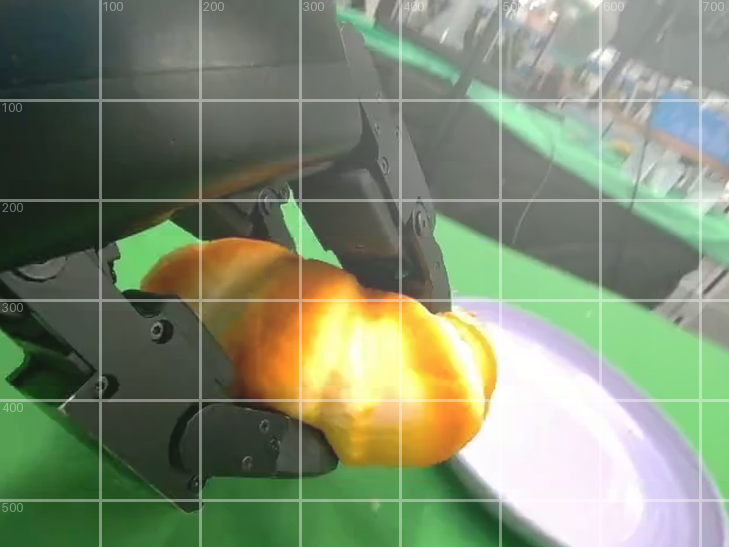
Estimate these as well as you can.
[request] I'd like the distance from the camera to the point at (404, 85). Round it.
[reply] Approximately 88 cm
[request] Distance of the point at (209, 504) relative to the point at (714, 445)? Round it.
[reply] Approximately 38 cm
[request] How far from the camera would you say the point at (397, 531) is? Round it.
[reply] Approximately 19 cm
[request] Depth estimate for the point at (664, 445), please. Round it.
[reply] Approximately 29 cm
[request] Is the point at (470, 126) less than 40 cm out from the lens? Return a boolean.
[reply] False
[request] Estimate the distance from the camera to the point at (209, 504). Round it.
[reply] Approximately 17 cm
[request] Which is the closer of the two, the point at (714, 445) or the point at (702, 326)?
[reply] The point at (714, 445)
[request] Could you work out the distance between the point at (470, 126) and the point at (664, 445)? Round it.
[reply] Approximately 72 cm
